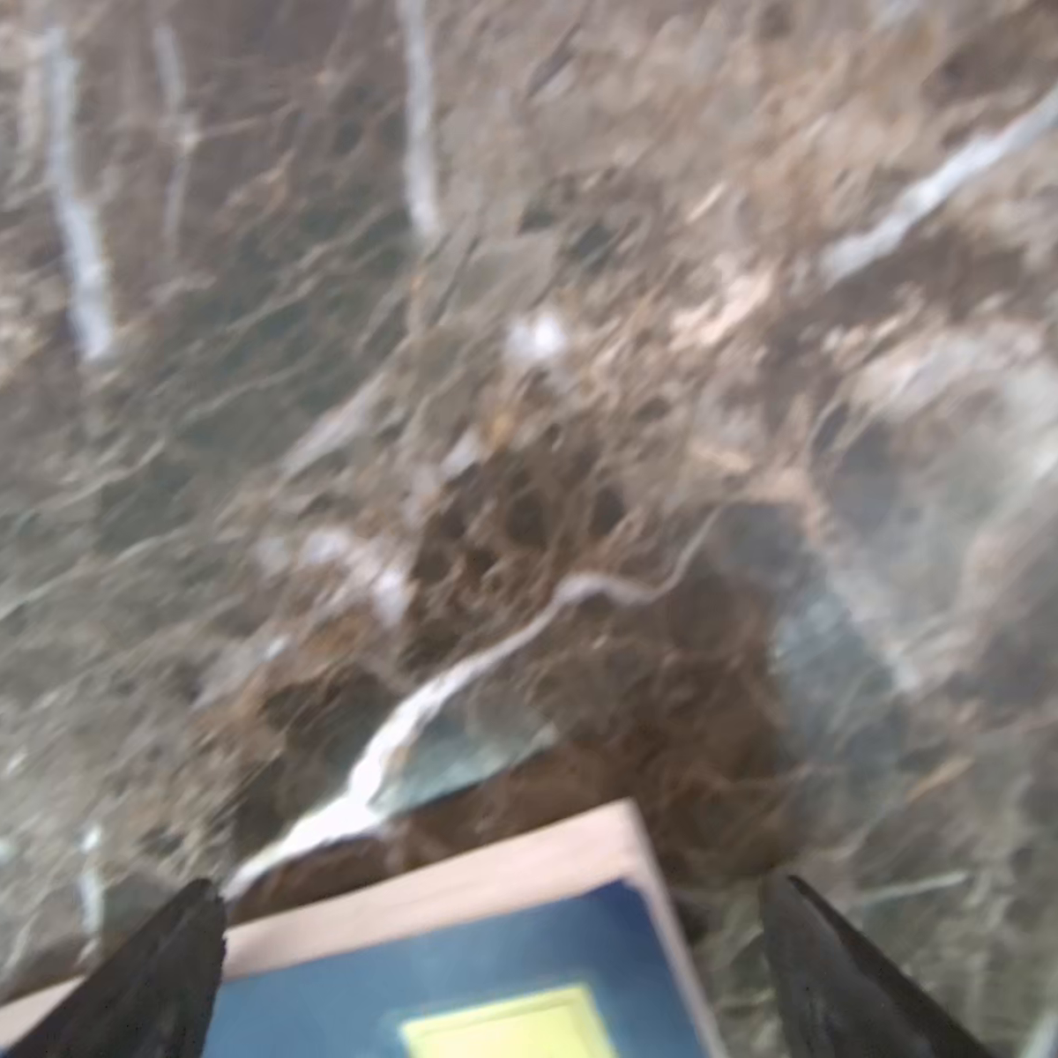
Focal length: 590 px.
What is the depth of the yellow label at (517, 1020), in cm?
9.4
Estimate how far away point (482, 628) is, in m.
0.095
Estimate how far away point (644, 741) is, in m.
0.097
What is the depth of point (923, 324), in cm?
8.3
